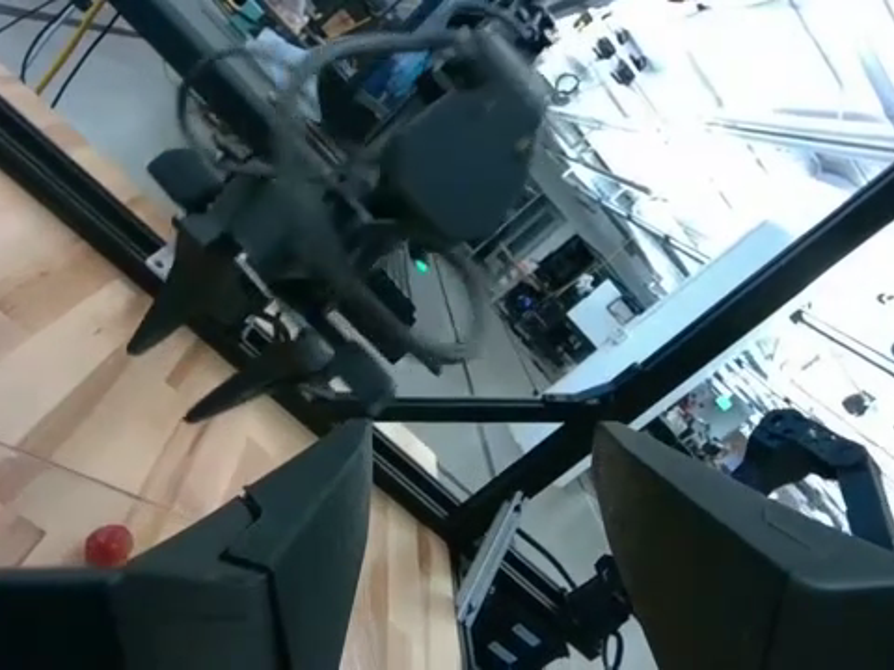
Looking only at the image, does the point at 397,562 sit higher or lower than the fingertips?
lower
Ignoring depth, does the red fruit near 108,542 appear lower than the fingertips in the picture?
yes
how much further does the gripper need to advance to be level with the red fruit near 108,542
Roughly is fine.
roughly 0.18 m
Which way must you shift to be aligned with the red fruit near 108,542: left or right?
left
